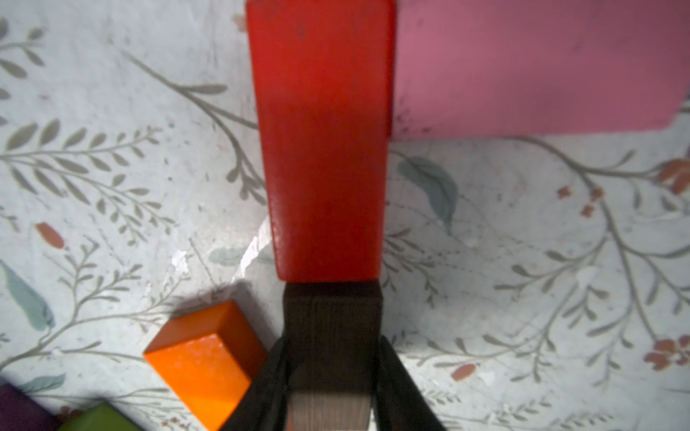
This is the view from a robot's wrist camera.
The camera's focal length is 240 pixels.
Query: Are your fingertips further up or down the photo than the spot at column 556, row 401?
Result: In the photo, the fingertips appear further up.
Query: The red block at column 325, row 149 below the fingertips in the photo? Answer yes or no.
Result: No.
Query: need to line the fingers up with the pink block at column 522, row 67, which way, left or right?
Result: Right for the pink block at column 522, row 67.
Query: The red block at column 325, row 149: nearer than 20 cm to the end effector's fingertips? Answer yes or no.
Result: Yes.
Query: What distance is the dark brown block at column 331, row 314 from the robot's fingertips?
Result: The fingertips are 3 cm from the dark brown block at column 331, row 314.
